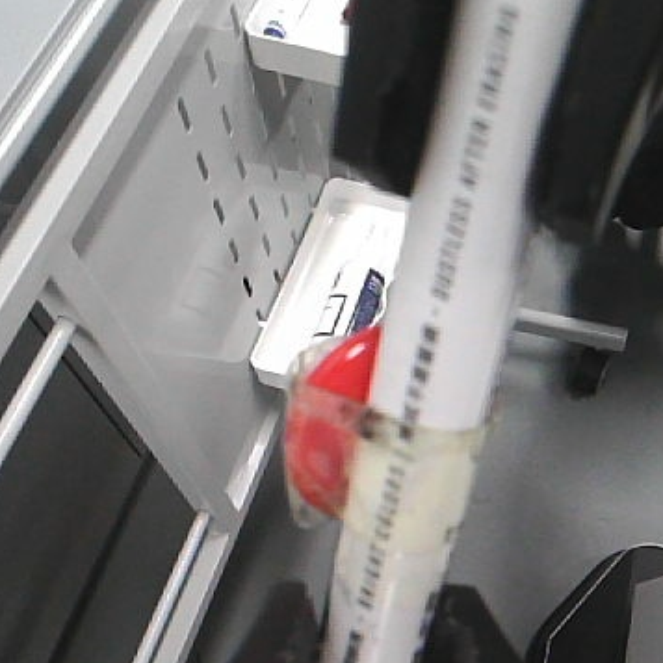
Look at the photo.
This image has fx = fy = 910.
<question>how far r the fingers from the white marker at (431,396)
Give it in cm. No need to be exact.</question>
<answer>4 centimetres</answer>
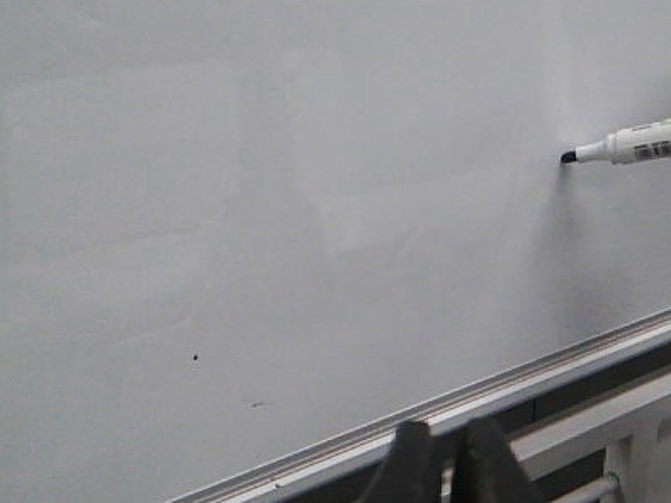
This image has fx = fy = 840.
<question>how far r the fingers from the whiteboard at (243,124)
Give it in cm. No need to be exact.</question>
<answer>18 centimetres</answer>
